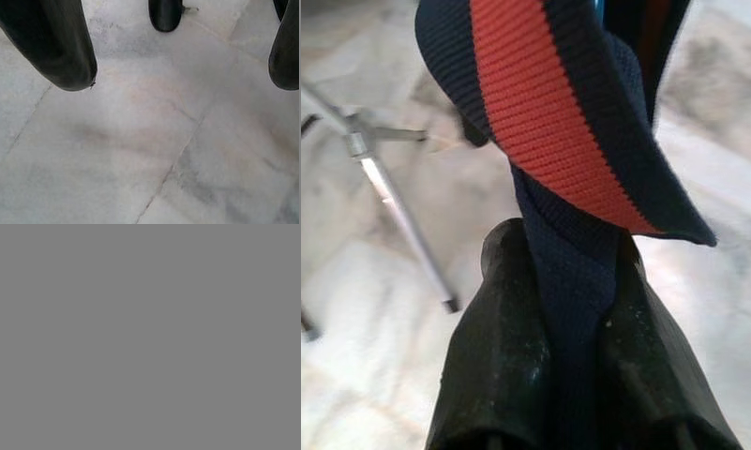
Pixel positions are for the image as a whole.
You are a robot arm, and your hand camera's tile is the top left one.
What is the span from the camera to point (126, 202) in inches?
26.09

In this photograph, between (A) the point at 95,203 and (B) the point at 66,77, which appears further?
(A) the point at 95,203

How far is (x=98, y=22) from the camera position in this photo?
61.4 centimetres

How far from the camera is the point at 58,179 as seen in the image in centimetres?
65.7

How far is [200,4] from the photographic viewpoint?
1.997 ft

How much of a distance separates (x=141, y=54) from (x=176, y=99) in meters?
0.12

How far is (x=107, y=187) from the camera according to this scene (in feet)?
2.16

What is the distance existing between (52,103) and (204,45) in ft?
1.15

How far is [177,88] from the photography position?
2.091 ft

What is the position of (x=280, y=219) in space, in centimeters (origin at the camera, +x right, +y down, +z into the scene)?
(30.9, 25.4, 66.7)

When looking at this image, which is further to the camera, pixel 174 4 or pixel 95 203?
pixel 95 203

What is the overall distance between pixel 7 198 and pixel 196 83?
0.48 meters

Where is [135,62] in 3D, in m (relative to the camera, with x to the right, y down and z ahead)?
(-0.030, -0.107, 0.633)

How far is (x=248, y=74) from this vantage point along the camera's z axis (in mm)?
635

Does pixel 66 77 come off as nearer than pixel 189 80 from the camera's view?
Yes

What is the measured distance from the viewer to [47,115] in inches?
25.33

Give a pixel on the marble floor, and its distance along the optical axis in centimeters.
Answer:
[163, 165], 65.5 centimeters

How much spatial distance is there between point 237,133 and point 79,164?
35.5 centimetres
